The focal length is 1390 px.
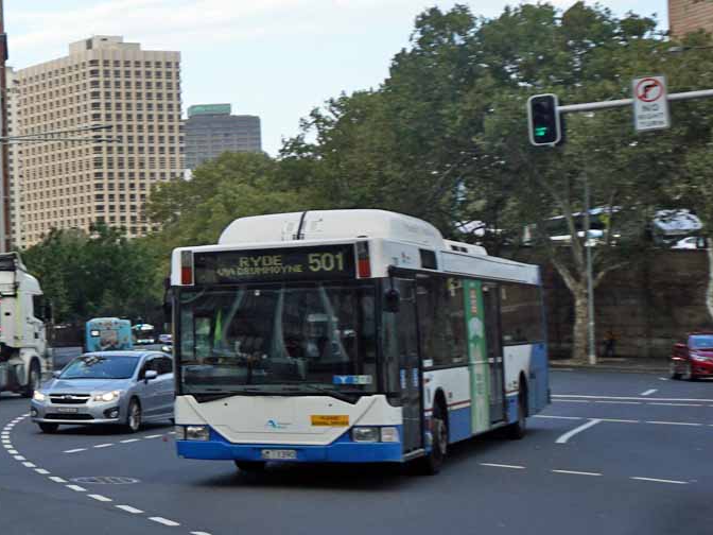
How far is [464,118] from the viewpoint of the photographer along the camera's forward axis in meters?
53.8

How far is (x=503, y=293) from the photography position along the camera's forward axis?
20.4 meters

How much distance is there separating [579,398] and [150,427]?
12.1m

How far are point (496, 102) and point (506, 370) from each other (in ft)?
108

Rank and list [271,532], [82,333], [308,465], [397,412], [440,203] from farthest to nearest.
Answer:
1. [82,333]
2. [440,203]
3. [308,465]
4. [397,412]
5. [271,532]

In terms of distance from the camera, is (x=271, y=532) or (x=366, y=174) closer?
(x=271, y=532)

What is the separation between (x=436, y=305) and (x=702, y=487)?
3.76m

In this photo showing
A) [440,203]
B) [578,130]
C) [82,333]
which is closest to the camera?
[578,130]

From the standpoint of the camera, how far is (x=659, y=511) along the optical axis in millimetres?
12642

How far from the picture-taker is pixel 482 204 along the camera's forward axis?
59.7 meters

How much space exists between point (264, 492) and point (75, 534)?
335 centimetres

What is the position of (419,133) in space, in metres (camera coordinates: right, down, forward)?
(2.54, -5.40, 55.96)

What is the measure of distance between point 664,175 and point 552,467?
35193 mm

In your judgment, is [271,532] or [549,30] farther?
[549,30]

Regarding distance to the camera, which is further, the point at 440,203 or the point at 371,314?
the point at 440,203

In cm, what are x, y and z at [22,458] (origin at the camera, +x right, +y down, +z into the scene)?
(-440, 251, 1840)

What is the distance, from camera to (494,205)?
58.3 meters

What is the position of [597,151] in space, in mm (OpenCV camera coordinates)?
(8621, -4150, 49673)

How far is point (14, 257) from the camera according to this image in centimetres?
3692

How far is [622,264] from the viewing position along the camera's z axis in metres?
56.3

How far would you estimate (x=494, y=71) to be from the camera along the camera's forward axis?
54.8m

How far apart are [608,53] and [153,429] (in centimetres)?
3234

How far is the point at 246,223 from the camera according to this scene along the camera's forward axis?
1577 centimetres
